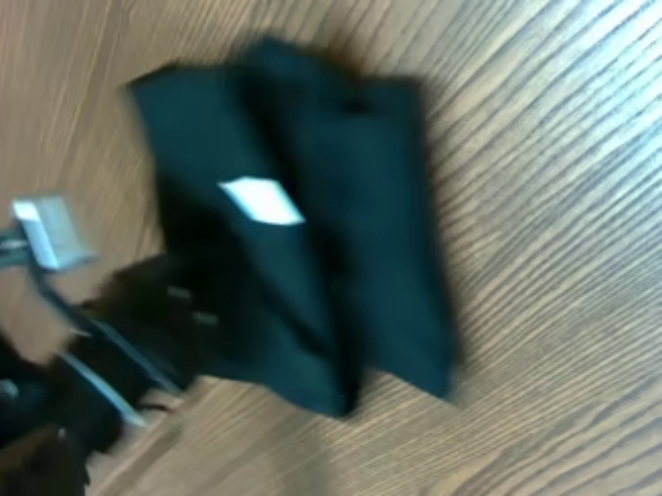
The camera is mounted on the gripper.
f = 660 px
The off-center distance of the small white tag from the gripper centerline is 2.9 inches to the left.
From the end effector fingertips to the cloth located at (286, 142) it is 11.3 inches.
Moving straight along its axis, the tool tip reaches the level of the small white tag after 10.6 inches.
